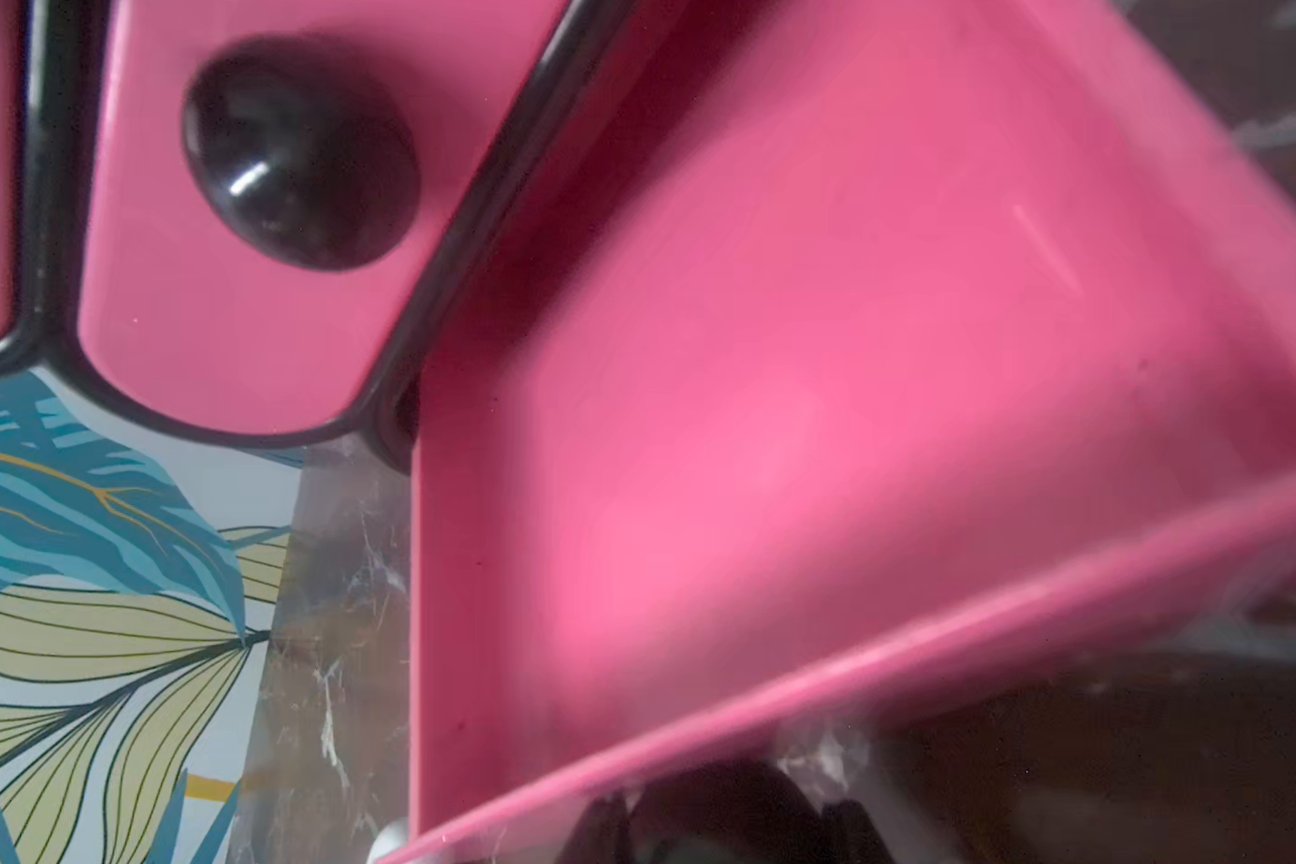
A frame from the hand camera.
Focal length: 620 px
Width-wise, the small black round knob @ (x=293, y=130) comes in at 2.9 cm.
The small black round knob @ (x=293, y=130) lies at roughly 8.7 cm from the camera.
